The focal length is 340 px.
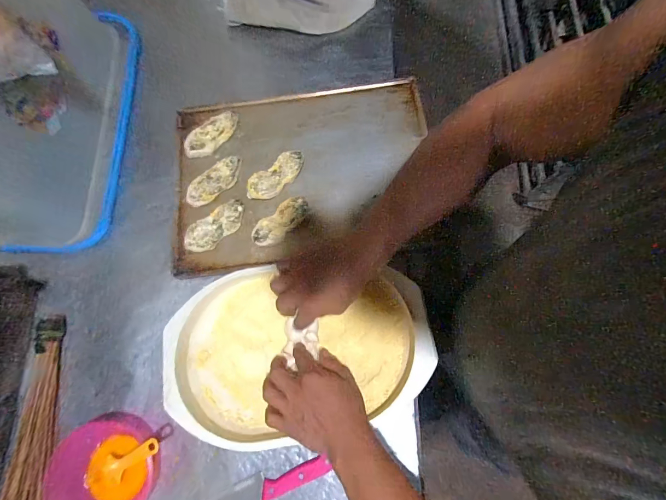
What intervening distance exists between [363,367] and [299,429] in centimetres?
13.4

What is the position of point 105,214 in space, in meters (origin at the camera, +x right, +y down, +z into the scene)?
(-0.397, -0.062, 0.590)

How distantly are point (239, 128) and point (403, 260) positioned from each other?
388 millimetres

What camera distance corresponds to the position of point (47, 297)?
1.862 ft

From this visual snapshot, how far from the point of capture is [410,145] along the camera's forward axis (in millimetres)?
606

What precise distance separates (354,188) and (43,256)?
548mm

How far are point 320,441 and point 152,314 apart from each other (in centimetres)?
34.9

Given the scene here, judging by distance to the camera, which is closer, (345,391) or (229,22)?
(345,391)

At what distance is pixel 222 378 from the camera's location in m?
0.510

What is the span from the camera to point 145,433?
1.640 feet

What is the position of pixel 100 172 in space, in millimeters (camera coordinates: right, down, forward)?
(-441, -148, 642)

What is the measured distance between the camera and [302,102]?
0.641 metres

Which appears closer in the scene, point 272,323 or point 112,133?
point 272,323

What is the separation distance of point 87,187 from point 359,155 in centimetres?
51.1

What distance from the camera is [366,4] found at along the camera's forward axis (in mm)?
686

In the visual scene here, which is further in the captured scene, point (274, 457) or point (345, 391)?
point (274, 457)

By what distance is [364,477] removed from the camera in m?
0.348

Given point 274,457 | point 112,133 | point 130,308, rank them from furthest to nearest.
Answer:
point 112,133 > point 130,308 > point 274,457

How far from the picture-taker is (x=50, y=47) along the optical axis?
53.2cm

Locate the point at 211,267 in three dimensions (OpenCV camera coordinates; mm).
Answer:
(-200, 29, 556)

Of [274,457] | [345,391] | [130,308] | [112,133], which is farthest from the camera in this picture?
[112,133]

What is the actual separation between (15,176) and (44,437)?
39.3 cm

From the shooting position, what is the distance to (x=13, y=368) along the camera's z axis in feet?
1.698
